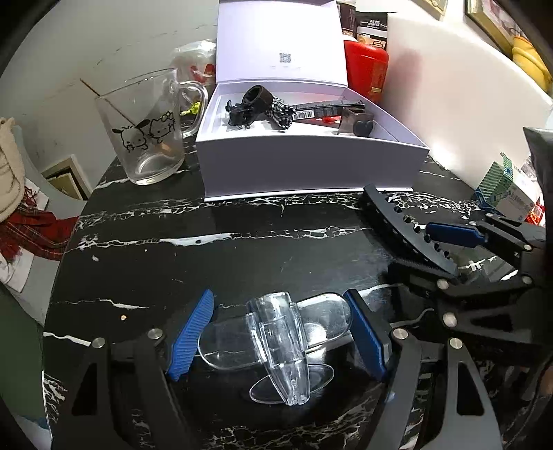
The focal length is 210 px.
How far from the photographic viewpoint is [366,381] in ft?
0.313

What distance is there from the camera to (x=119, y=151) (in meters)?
0.151

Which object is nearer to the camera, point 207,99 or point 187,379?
point 187,379

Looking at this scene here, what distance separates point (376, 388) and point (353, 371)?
20mm

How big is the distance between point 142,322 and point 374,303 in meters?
0.157

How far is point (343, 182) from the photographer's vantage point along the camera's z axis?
18.9 centimetres

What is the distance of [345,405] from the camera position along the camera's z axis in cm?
8.7

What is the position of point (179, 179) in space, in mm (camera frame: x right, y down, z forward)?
(-101, -57, 200)

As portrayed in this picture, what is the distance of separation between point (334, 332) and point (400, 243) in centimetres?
10.8

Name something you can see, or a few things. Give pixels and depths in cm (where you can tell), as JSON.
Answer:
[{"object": "black marble table", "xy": [242, 250], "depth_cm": 15.1}, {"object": "clear hair clip", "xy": [279, 342]}]

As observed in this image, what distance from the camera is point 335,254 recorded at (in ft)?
0.499

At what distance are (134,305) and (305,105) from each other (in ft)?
1.068

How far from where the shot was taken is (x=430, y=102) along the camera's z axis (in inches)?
8.97

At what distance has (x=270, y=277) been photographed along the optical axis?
13.9 cm

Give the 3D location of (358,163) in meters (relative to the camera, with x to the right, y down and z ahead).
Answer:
(0.074, -0.063, 0.173)

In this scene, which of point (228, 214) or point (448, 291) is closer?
point (448, 291)

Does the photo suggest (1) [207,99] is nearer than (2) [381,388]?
No

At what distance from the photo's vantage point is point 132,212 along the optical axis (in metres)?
0.170
